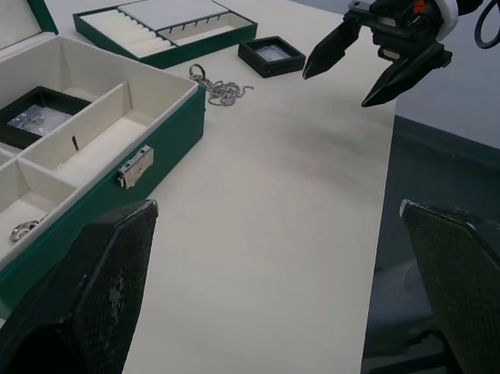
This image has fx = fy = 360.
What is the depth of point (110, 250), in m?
0.07
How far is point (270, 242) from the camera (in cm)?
27.7
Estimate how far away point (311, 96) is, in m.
0.44
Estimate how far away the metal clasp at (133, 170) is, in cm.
26.0
